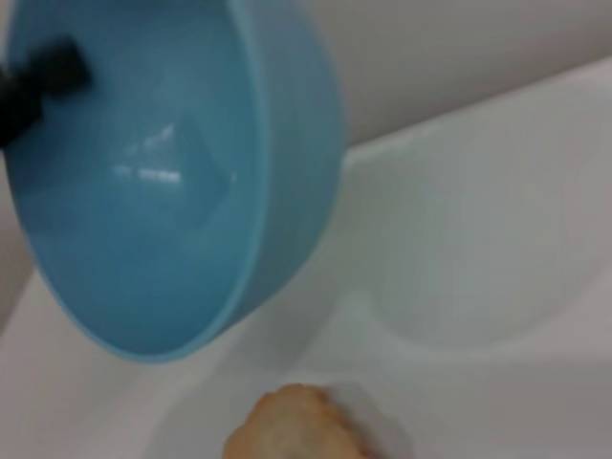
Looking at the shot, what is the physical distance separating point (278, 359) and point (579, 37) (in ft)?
0.83

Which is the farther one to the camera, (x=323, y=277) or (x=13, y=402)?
(x=13, y=402)

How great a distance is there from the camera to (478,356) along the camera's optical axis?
26.4cm

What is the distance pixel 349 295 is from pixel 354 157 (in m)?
0.12

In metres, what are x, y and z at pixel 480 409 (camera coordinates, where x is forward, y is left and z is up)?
(0.250, -0.072, -0.077)

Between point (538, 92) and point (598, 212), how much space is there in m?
0.09

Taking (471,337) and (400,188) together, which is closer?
(471,337)

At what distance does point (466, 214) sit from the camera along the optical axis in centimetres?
31.4

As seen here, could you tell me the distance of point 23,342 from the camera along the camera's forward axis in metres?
0.63

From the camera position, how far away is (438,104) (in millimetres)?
393

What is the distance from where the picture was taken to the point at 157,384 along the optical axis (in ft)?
1.38

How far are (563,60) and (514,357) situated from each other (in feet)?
0.61

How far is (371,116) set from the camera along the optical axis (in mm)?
422

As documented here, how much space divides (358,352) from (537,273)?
101 mm

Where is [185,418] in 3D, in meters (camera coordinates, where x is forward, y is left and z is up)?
(0.378, 0.083, -0.122)

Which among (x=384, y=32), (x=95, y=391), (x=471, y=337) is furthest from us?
(x=95, y=391)

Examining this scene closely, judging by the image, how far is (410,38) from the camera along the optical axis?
1.154 feet

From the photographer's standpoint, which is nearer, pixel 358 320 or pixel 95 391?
pixel 358 320

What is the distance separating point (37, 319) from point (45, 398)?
0.460ft

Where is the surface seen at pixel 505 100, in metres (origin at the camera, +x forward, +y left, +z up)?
(0.342, -0.113, 0.076)

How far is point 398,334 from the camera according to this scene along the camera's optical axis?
0.30m

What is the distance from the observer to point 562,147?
0.30m

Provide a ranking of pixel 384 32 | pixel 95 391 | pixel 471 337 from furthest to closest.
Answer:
pixel 95 391, pixel 384 32, pixel 471 337
